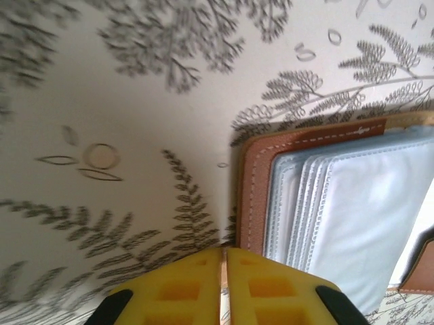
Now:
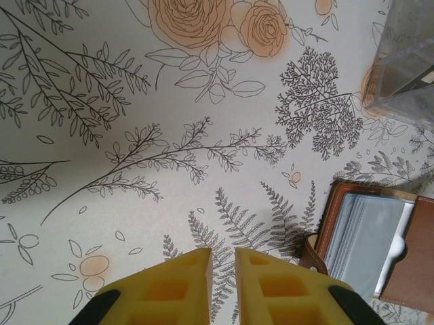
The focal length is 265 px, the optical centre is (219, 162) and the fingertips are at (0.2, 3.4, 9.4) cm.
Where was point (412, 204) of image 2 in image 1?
out of view
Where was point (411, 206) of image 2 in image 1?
out of view
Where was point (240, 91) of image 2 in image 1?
out of view
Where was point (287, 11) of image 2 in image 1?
out of view
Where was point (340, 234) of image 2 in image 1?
[281, 239]
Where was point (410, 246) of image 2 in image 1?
out of view
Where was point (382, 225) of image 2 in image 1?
[389, 198]
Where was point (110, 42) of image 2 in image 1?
out of view
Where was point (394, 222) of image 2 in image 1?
[418, 185]
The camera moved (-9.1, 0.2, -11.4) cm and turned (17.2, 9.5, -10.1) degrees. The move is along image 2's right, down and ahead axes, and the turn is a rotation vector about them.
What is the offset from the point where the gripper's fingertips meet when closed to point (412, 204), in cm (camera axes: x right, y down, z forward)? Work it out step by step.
Match in image 1: out of view, so can't triangulate
Depth ≈ 22.9 cm
Right of the camera ≈ 16.9 cm
Down from the camera ≈ 3.7 cm
From the fingertips = (right, down, depth) - fingertips = (16.9, 3.7, 22.9) - (0.2, 3.4, 9.4) = (16.7, 0.3, 13.5) cm
Would closing now pinch that exact spot? no
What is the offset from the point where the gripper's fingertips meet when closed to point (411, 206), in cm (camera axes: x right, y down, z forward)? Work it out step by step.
Match in image 1: out of view, so can't triangulate
Depth ≈ 22.9 cm
Right of the camera ≈ 16.9 cm
Down from the camera ≈ 3.8 cm
From the fingertips = (right, down, depth) - fingertips = (16.9, 3.8, 22.9) - (0.2, 3.4, 9.4) = (16.7, 0.4, 13.5) cm
Would closing now pinch that exact spot? no
